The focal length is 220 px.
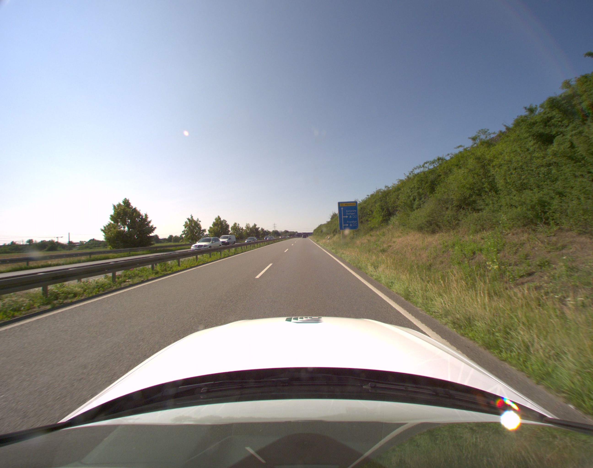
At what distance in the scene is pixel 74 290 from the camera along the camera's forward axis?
6.28 m

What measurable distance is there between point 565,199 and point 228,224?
5788 cm

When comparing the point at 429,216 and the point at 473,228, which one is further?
the point at 429,216

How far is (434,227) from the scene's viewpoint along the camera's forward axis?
1195 centimetres

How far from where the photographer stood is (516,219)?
7016 millimetres

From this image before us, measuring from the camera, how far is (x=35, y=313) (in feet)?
15.1

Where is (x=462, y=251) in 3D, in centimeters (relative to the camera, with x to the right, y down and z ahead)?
(610, 70, 836)

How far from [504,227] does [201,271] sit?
1171cm

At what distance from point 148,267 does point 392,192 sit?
21.2 m

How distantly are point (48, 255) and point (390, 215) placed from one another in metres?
27.8

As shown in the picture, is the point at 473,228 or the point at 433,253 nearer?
the point at 473,228

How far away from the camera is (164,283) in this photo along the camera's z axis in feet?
24.0

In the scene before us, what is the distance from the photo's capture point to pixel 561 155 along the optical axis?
6.06 metres

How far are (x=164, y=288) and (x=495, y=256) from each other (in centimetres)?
995

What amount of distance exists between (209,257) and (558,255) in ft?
54.2

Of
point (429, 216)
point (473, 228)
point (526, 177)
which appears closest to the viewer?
point (526, 177)

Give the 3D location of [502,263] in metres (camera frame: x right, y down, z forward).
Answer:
(5.85, 0.88, 6.42)

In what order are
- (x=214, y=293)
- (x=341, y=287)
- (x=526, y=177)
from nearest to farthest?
(x=214, y=293)
(x=341, y=287)
(x=526, y=177)

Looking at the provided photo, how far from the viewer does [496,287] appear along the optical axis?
5413 mm

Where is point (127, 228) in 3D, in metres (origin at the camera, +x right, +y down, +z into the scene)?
(-21.64, -0.56, 27.68)

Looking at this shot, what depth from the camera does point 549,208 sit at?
641 cm

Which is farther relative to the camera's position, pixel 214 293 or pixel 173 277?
pixel 173 277

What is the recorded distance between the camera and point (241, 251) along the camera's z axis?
70.2 ft
